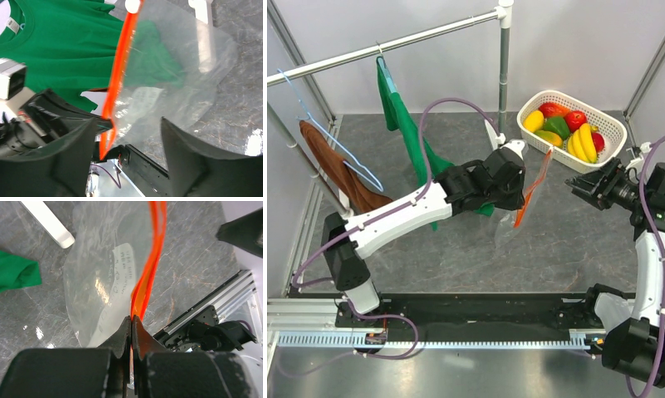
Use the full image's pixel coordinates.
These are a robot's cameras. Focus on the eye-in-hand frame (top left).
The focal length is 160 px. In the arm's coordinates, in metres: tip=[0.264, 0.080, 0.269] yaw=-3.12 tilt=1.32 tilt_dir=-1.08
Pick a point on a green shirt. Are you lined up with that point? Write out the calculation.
Green shirt: pixel (61, 45)
Spot straight below the gripper: (259, 123)
Error right in the picture ≈ -0.347 m
Error up in the picture ≈ 0.238 m
Picture right, in the arm's axes = (cos(yaw), sin(yaw)) = (cos(-3.12), sin(-3.12)) = (-1.000, -0.022)
Picture up, in the arm's axes = (-sin(yaw), cos(yaw)) = (0.022, -1.000)
Move = error right × picture right + error up × picture up = -0.347 × (-1.000, -0.022) + 0.238 × (0.022, -1.000) = (0.352, -0.230) m
New position = tip + move = (0.264, 0.080) + (0.352, -0.230) = (0.616, -0.150) m
Length of the move = √(0.352² + (-0.230)²) = 0.420 m
Lined up (within 0.02 m)? 0.420 ≥ 0.02, so no
